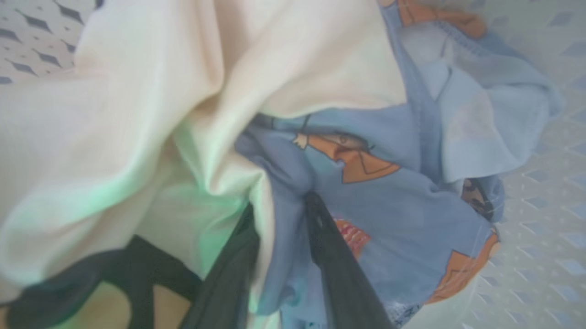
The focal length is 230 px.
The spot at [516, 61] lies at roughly 7.7 cm from the camera.
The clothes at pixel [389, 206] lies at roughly 8.1 cm from the camera.
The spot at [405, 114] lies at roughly 6.6 cm from the camera.
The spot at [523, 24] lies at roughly 7.1 cm from the camera.
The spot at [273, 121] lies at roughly 6.8 cm from the camera.
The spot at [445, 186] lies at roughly 8.3 cm from the camera.
